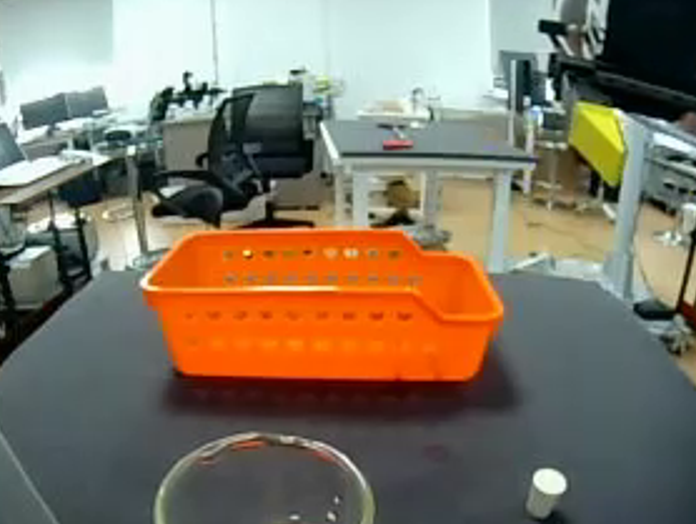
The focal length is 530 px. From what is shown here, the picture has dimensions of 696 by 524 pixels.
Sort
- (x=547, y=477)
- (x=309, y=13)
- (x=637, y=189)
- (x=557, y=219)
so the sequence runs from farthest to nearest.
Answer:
(x=309, y=13) > (x=557, y=219) > (x=637, y=189) > (x=547, y=477)

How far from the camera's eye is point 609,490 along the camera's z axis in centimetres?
31.4

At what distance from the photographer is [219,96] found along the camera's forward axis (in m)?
4.456

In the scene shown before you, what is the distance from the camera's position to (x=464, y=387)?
1.429ft

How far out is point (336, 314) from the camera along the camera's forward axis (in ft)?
1.329

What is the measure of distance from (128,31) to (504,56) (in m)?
3.726

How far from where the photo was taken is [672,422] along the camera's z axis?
15.16 inches

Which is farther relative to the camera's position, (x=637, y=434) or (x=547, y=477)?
(x=637, y=434)

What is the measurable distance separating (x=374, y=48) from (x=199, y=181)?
10.639 feet

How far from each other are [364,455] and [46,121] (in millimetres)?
5935

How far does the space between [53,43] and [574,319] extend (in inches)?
236.81

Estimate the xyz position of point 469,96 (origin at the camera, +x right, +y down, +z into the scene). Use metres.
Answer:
(1.213, -1.659, 5.019)

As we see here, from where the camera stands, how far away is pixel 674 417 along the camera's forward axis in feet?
1.287

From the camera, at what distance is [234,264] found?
0.537m

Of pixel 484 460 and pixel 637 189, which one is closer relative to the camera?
pixel 484 460

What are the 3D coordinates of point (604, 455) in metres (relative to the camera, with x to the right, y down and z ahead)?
(0.199, 0.136, 0.351)

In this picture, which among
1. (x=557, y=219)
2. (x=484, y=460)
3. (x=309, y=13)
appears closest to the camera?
(x=484, y=460)

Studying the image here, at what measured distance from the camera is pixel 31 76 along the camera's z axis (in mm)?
4946

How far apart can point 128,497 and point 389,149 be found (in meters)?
1.569

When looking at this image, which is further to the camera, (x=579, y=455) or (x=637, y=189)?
(x=637, y=189)

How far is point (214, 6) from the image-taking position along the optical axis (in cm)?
479.2

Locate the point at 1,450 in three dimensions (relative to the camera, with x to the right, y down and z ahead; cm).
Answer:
(-13.8, 7.1, 17.0)

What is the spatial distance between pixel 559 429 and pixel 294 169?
280.9 cm
